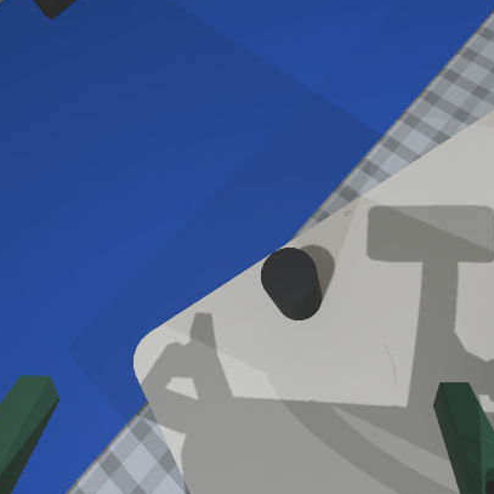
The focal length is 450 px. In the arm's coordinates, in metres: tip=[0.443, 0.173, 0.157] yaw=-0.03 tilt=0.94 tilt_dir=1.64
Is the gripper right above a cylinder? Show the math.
Cylinder: pixel (293, 283)
Spot straight below the gripper: (287, 394)
Offset right in the picture ~ 0.007 m
Offset up in the picture ~ 0.040 m
Picture right, in the arm's axes = (cos(yaw), sin(yaw)) = (cos(-0.03), sin(-0.03)) = (1.000, -0.030)
Picture up, in the arm's axes = (-sin(yaw), cos(yaw)) = (0.030, 1.000)
Move = offset right * picture right + offset up * picture up = 0.007 * (1.000, -0.030) + 0.040 * (0.030, 1.000) = (0.008, 0.040) m
New position = tip + move = (0.443, 0.173) + (0.008, 0.040) = (0.451, 0.213) m
Distance to move = sqrt(0.008**2 + 0.040**2) = 0.041 m
Lined up (within 0.02 m)? 0.041 >= 0.02, so no
